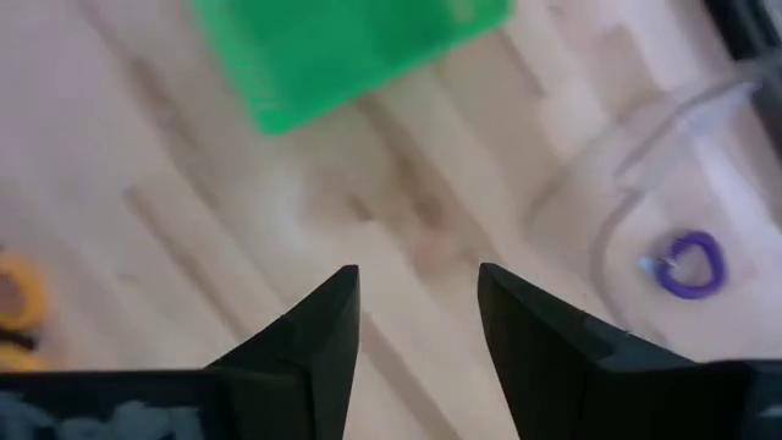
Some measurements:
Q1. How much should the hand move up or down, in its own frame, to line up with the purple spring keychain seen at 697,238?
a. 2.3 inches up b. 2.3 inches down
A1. b. 2.3 inches down

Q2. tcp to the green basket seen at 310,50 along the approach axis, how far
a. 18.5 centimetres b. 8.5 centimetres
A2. a. 18.5 centimetres

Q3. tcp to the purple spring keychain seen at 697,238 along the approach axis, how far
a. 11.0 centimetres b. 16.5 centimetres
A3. b. 16.5 centimetres

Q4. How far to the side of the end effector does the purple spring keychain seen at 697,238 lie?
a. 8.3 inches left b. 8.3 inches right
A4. b. 8.3 inches right

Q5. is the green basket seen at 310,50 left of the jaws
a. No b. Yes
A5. b. Yes

